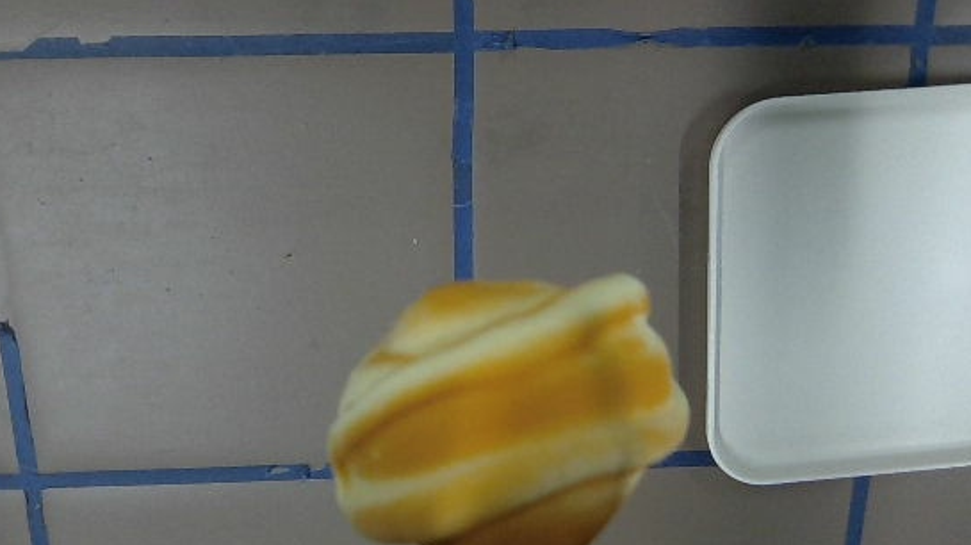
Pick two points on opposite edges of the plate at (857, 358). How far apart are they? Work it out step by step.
True size ≈ 22.2 cm
Edge pixels: (856, 93), (856, 474)
Size in pixels = 474 - 93 = 381 px
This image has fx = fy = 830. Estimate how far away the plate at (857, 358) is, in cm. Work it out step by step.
Distance = focal length * true size / size in pixels = 830 * 22.2 / 381 = 48.4 cm
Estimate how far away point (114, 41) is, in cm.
40.9
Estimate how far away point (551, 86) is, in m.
0.424
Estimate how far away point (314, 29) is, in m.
0.412
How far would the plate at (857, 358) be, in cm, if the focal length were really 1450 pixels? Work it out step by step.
Distance = focal length * true size / size in pixels = 1450 * 22.2 / 381 = 84.5 cm
